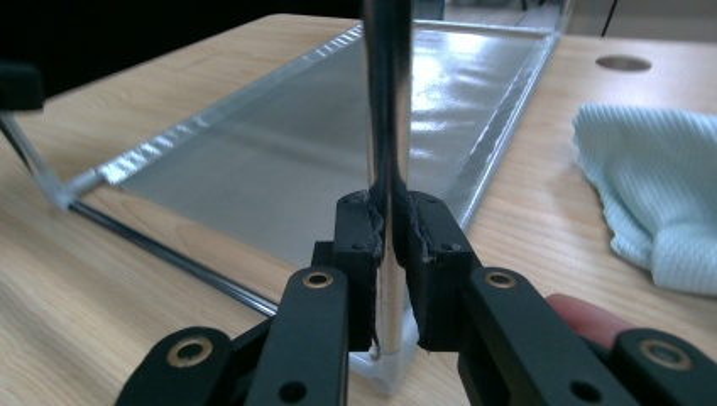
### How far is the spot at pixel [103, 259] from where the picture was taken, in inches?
The camera is 8.5 inches from the spot at pixel [103, 259].

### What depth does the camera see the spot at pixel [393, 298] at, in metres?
0.099 metres, roughly.

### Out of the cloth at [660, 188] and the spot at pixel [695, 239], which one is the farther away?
The cloth at [660, 188] sits farther back.

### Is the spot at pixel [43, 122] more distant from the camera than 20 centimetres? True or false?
True

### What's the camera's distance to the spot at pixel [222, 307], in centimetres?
Looks like 18.4 centimetres.

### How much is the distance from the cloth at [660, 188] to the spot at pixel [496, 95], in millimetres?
Around 176 millimetres, point to point.

